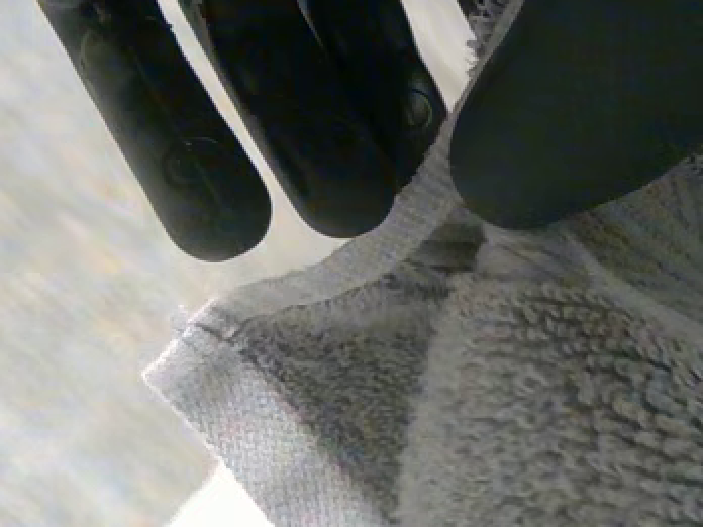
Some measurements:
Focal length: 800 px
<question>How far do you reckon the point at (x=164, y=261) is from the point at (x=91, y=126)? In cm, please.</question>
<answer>about 12.1 cm</answer>
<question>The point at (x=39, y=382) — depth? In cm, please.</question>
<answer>about 65.7 cm</answer>
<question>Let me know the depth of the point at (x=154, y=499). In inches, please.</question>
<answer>about 27.7 in</answer>
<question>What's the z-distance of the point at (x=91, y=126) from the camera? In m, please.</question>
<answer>about 0.636 m</answer>
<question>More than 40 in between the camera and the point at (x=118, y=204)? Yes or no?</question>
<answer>no</answer>
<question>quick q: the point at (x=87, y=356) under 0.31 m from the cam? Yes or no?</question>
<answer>no</answer>
